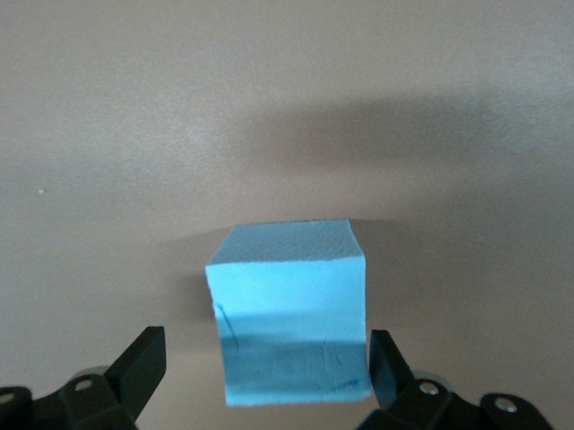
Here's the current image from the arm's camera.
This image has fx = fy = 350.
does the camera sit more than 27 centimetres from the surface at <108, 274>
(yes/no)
No
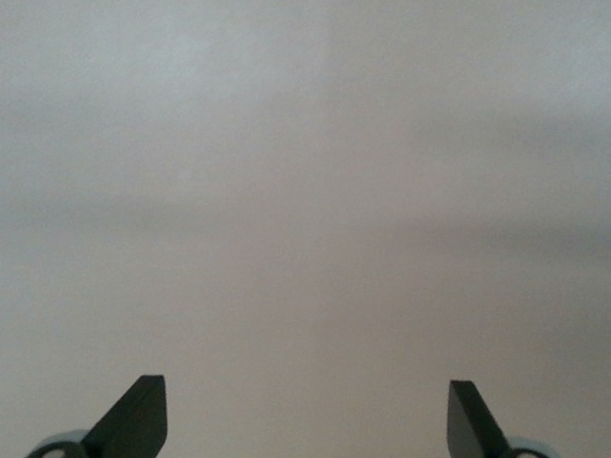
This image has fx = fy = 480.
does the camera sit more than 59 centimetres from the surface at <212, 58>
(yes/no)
No
